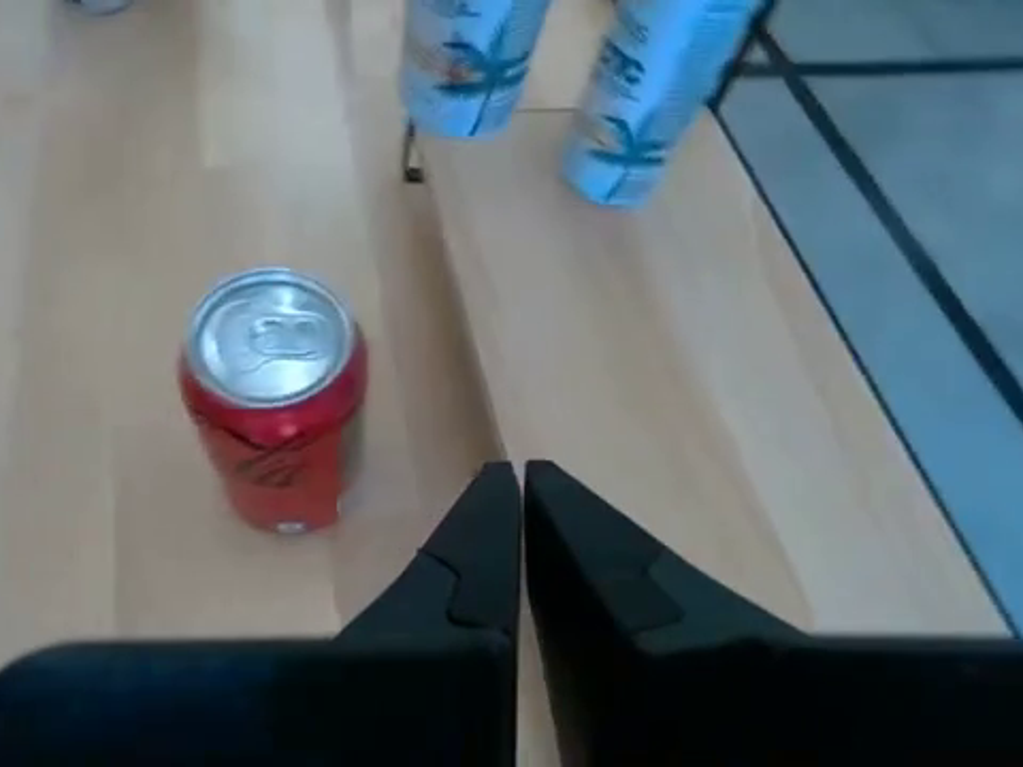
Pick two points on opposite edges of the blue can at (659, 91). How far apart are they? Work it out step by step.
Real size ≈ 5.2 cm
Edges: (600, 58), (695, 111)
Size in the image = sqrt((695 - 600)^2 + (111 - 58)^2) = 109 px
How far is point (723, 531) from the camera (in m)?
0.302
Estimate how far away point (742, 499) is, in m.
0.312
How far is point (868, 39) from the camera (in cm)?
226.6
